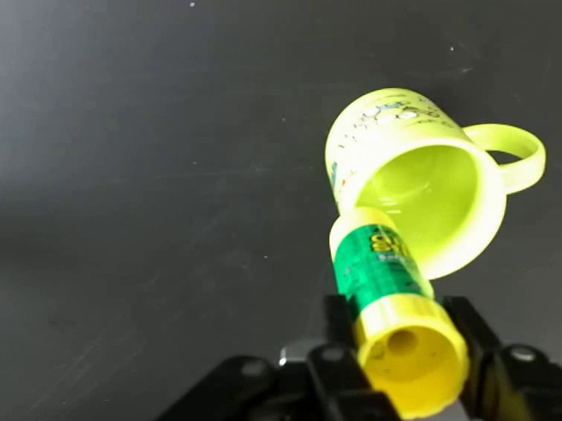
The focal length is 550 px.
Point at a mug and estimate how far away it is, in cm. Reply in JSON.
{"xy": [414, 169], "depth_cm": 35.4}
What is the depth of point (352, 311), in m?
0.168
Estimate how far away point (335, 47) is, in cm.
33.4
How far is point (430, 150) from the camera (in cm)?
34.2
